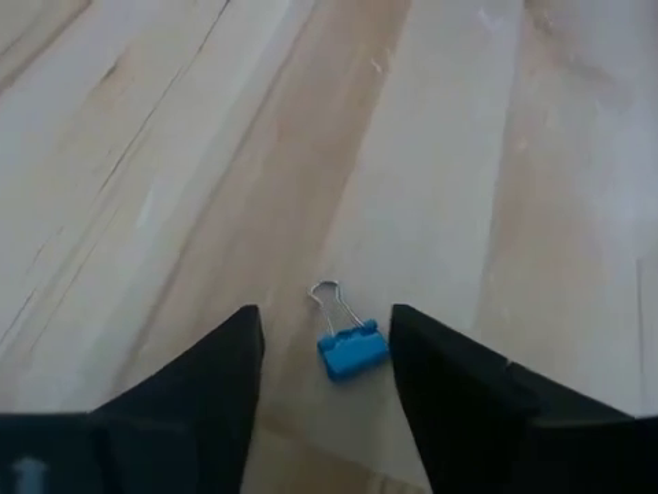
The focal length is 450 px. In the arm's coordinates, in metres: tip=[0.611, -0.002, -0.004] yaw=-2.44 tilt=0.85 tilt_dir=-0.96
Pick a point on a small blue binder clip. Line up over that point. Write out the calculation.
Small blue binder clip: pixel (351, 353)
Spot straight below the gripper: (327, 328)
Offset right in the picture ≈ 0.002 m
Offset up in the picture ≈ -0.010 m
Picture right, in the arm's axes = (cos(yaw), sin(yaw)) = (cos(-2.44), sin(-2.44)) = (-0.764, -0.645)
Picture up, in the arm's axes = (-sin(yaw), cos(yaw)) = (0.645, -0.764)
Move = offset right × picture right + offset up × picture up = 0.002 × (-0.764, -0.645) + (-0.010) × (0.645, -0.764) = (-0.008, 0.006) m
Target = tip + move = (0.611, -0.002) + (-0.008, 0.006) = (0.603, 0.004) m
Length of the move = √((-0.008)² + 0.006²) = 0.010 m
Already lined up (within 0.02 m)? 0.010 < 0.02, so yes
